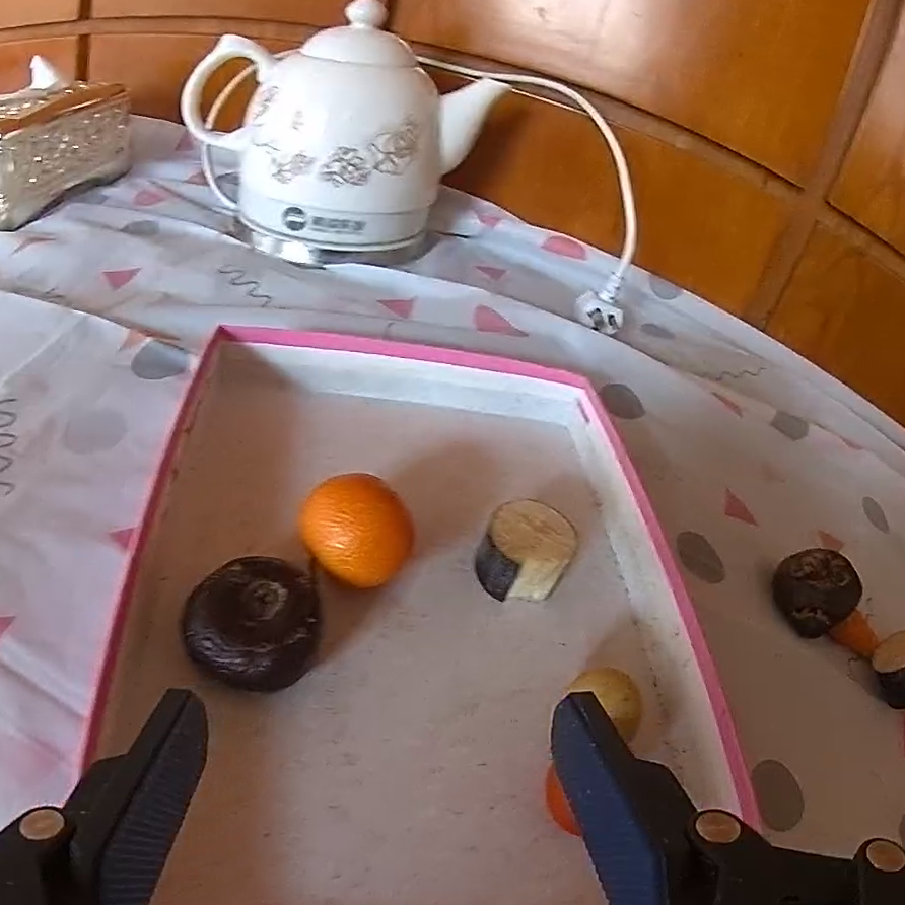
Input: Suppose the dark round fruit at (x=249, y=621) gets flicked horizontally so it crosses the whole picture before leaving. Does it go right or left?
Output: Right.
Input: In a depth visualization where nearer surfaces are drawn brighter, which would appear darker, the white electric kettle or the dark round fruit at (x=249, y=621)?
Output: The white electric kettle.
Input: For a grab at the centre of this view, which way should the robot correct to get the pink-rimmed tray at (x=137, y=578), left or right?
Output: Left.
Input: If a robot planned a grasp for the dark round fruit at (x=249, y=621) assuming it was the size of the ornate tissue box at (x=25, y=148), would it underestimate or overestimate the object's width?
Output: Overestimate.
